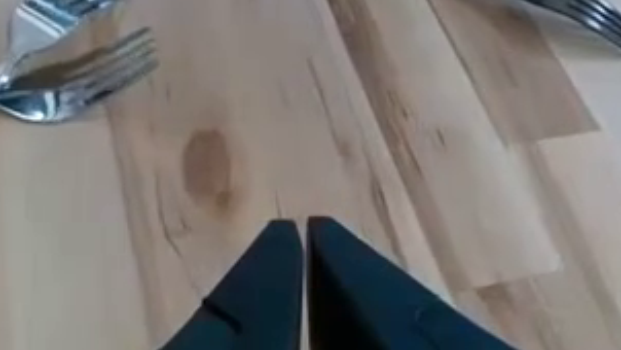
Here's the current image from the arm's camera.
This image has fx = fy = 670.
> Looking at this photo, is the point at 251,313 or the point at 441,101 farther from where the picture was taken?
The point at 441,101.
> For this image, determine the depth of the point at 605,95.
28.1 cm.
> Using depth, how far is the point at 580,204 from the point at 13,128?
20.1 cm.
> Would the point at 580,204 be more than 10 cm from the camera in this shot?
Yes.
